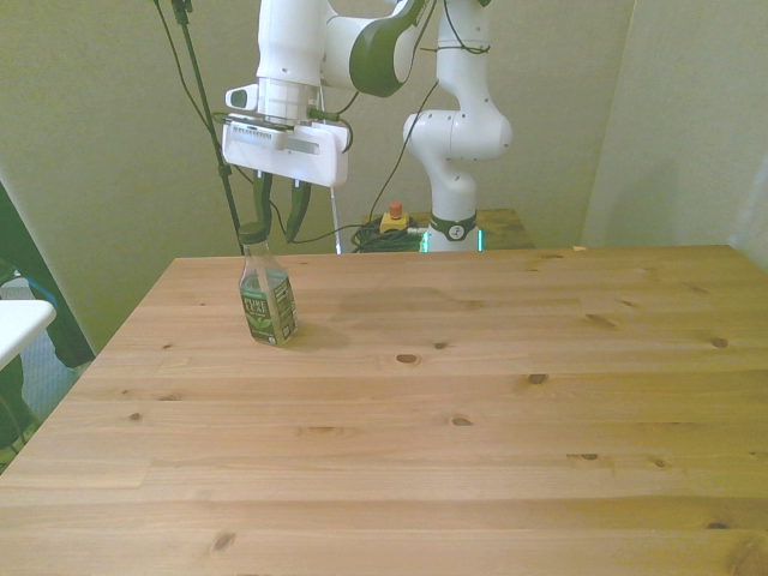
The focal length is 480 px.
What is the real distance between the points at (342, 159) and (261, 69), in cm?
15.3
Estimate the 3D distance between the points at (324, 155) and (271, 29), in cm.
16.3
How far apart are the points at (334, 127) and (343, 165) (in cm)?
5.0
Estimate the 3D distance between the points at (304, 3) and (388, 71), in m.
0.13
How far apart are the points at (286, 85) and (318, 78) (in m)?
0.05
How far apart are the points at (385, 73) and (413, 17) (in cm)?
10.3
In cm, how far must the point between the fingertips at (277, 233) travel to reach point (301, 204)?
6.9
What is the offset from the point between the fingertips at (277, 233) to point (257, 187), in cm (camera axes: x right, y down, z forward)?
-2.6, -6.6, -2.1
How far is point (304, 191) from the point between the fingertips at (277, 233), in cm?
8.8
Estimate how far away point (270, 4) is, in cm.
58.5
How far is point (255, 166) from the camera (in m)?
0.69
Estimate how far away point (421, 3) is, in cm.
68.8
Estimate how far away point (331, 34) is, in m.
0.65
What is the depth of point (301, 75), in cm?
61.6
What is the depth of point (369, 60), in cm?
62.7
